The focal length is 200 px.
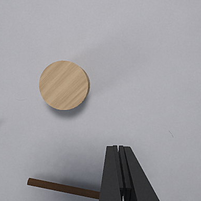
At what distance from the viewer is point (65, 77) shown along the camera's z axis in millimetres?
149

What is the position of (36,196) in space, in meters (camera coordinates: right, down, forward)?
(-0.060, 0.090, 0.185)

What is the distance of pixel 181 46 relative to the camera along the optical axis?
172 mm

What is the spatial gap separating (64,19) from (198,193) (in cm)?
19.5

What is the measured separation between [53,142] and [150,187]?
0.13 meters

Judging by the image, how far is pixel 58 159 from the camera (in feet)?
0.60

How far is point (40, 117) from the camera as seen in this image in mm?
179

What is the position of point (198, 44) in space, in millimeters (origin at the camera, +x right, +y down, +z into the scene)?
(83, -47, 172)

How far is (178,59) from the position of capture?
173 millimetres

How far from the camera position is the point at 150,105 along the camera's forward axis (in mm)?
177

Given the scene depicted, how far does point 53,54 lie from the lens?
174 mm

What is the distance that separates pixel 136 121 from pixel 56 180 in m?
0.09

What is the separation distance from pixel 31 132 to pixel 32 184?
47 millimetres

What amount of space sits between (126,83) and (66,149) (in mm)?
80

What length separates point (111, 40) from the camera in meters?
0.17

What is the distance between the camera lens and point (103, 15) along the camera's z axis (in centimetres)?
17.0

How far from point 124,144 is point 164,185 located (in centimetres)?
5.3

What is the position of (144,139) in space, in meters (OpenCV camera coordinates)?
(0.039, 0.034, 0.179)
